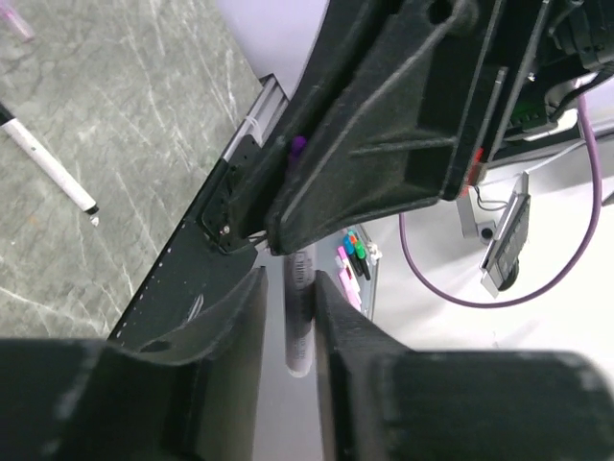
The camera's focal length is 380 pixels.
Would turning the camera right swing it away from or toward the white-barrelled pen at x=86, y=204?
away from
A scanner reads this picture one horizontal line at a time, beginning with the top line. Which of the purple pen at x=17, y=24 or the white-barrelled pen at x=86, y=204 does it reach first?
the purple pen
